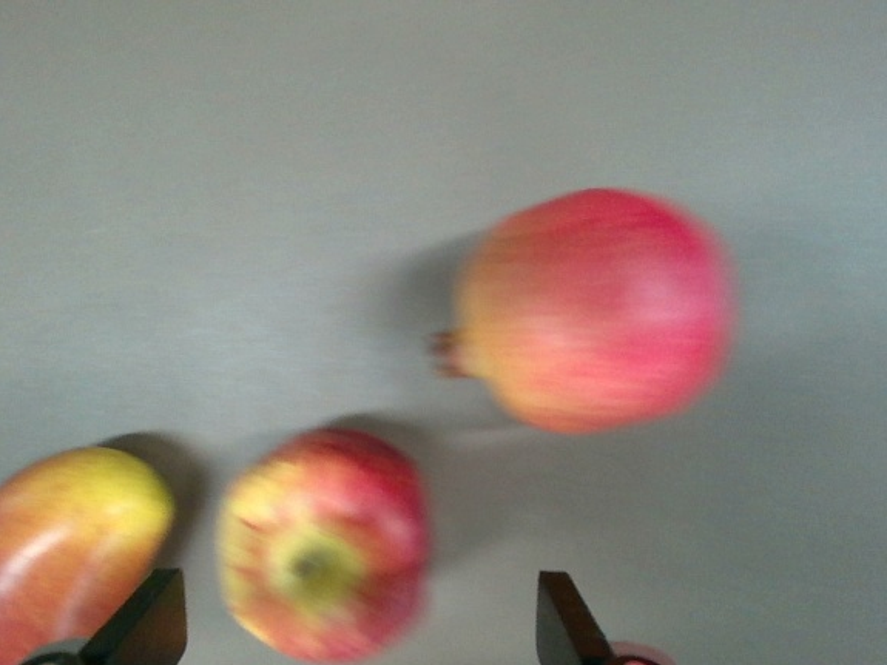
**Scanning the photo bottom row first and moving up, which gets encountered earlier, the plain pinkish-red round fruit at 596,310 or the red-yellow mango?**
The red-yellow mango

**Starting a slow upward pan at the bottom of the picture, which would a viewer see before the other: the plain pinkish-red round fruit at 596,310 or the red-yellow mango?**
The red-yellow mango

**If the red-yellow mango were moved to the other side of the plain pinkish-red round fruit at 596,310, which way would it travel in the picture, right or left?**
Right

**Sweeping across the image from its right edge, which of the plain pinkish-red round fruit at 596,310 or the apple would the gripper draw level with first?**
The plain pinkish-red round fruit

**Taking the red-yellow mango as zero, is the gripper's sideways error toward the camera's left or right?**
Right

